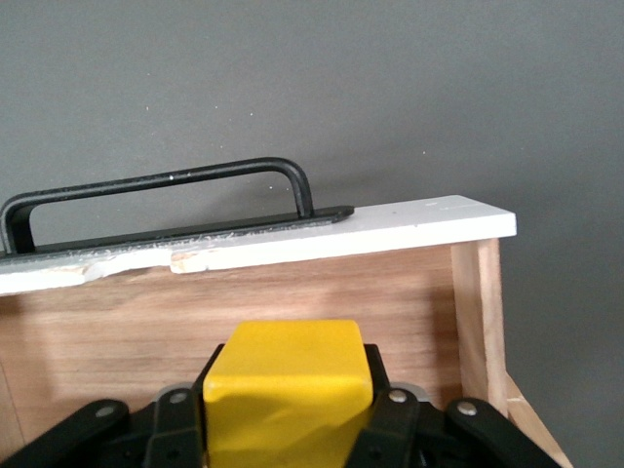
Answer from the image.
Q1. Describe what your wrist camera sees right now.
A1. A yellow block is between black gripper fingers at the bottom of the view. Behind it is a wooden drawer or box with a white front edge and a black bar handle. The background is a plain grey surface.

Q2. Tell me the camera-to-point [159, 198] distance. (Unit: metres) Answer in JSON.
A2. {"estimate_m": 0.340}

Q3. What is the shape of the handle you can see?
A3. It is a long bar that bends down at its ends to meet a flat base.

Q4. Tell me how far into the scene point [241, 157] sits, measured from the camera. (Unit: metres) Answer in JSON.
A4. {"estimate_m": 0.328}

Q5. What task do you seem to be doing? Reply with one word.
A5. Placing

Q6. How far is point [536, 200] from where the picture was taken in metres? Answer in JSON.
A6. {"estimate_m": 0.319}

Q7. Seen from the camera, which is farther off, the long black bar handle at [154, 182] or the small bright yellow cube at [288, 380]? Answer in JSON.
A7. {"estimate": "long black bar handle"}

